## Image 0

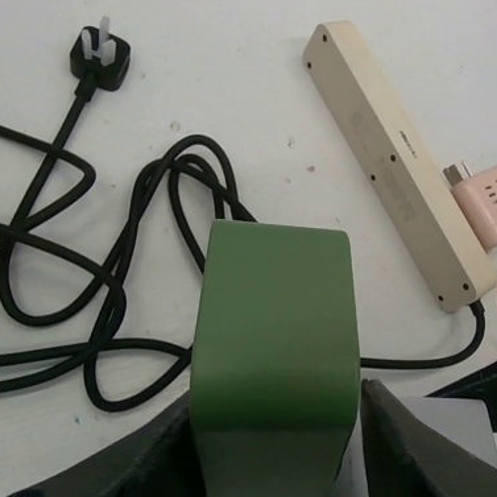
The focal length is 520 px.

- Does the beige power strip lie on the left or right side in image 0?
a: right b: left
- a
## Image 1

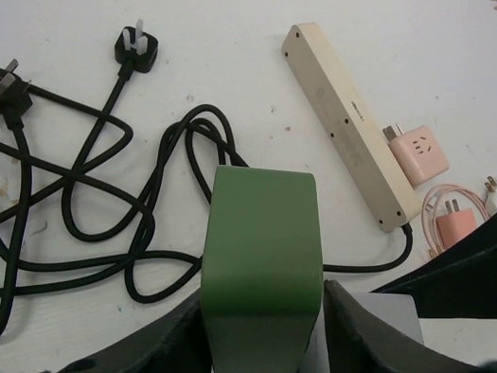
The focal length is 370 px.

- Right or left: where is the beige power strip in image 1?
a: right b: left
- a
